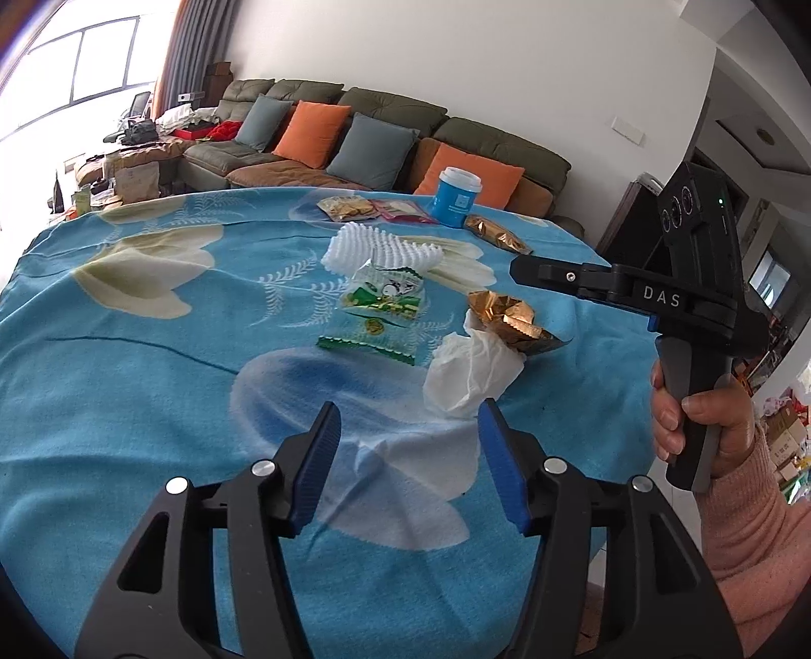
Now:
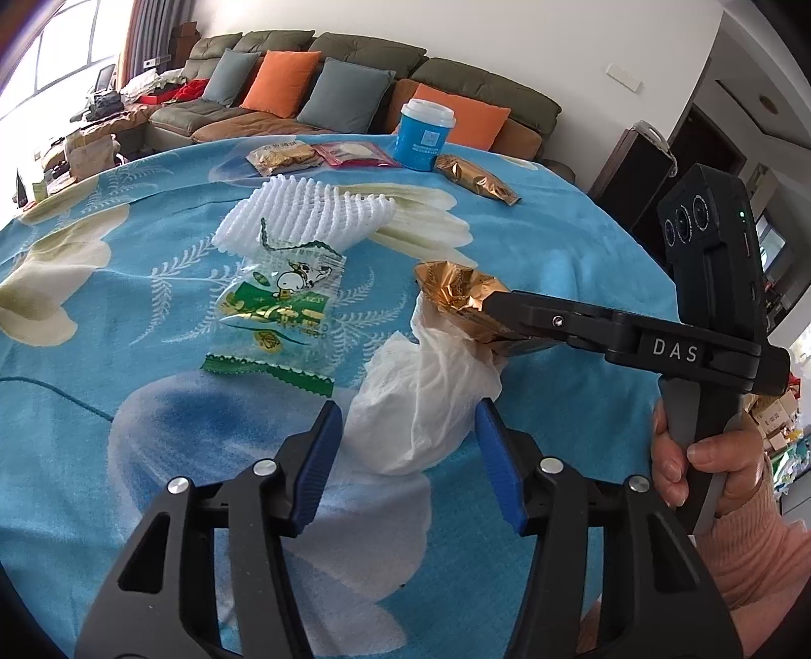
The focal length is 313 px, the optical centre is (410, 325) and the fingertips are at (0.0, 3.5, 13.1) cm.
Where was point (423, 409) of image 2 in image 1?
[475, 368]
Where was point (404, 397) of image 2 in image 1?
[463, 360]
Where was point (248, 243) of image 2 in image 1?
[351, 266]
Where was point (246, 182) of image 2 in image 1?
[321, 224]
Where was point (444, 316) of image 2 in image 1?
[486, 326]
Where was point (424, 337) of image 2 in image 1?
[473, 332]
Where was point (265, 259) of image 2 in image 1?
[372, 275]
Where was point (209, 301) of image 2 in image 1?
[314, 304]
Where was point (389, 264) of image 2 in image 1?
[439, 294]
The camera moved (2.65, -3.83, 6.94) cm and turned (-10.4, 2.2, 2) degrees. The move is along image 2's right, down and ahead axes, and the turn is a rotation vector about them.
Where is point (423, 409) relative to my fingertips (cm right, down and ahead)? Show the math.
Match in image 1: (475, 368)
Lens distortion: small
With the camera's turn undone = (475, 368) rotated by (10.4, -2.2, -2) degrees = (463, 309)
Shift in y = 309 - 409 = -100 px
Pixels from centre = 309 - 325 = -16 px
Depth = (focal length * move down - pixels from centre * move ahead) / shift = (313 * (-3.83) - (-16) * 6.94) / (-100) = (-1198.79 - (-111.04)) / (-100) = -1087.75 / (-100) = 10.9 cm
Right of the camera = (x - centre x) * depth / focal length = (423 - 410) * 10.9 / 313 = 0.5 cm
Down from the camera = (y - centre y) * depth / focal length = (409 - 325) * 10.9 / 313 = 2.9 cm
Offset = (right, down, depth) - fingertips = (0.5, 2.9, 10.9) - (0.0, 3.5, 13.1) = (0.5, -0.6, -2.2) cm
If I closed now, would that point be between the fingertips? maybe
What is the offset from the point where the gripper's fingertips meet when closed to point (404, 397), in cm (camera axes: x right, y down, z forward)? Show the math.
Match in image 1: (463, 360)
Lens distortion: small
With the camera's turn undone = (463, 360) rotated by (10.4, -2.2, -2) degrees = (451, 301)
Shift in y = 301 - 397 = -96 px
Pixels from centre = 301 - 325 = -24 px
Depth = (focal length * move down - pixels from centre * move ahead) / shift = (313 * (-3.83) - (-24) * 6.94) / (-96) = (-1198.79 - (-166.56)) / (-96) = -1032.23 / (-96) = 10.8 cm
Right of the camera = (x - centre x) * depth / focal length = (404 - 410) * 10.8 / 313 = -0.2 cm
Down from the camera = (y - centre y) * depth / focal length = (397 - 325) * 10.8 / 313 = 2.5 cm
Offset = (right, down, depth) - fingertips = (-0.2, 2.5, 10.8) - (0.0, 3.5, 13.1) = (-0.2, -1.0, -2.3) cm
If I closed now, would that point be between the fingertips? maybe
